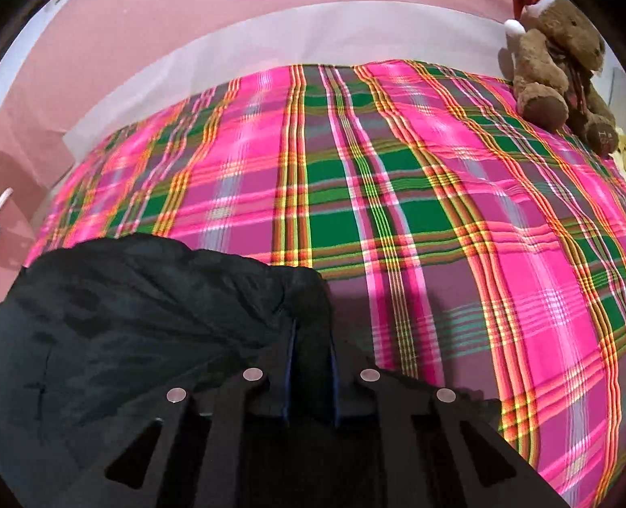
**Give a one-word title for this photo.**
Bedding

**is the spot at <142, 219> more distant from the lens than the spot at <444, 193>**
yes

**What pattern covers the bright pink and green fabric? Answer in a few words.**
A plaid pattern

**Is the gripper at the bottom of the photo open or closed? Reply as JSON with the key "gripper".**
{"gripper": "closed"}

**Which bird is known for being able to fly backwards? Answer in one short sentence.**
The hummingbird can fly backwards.

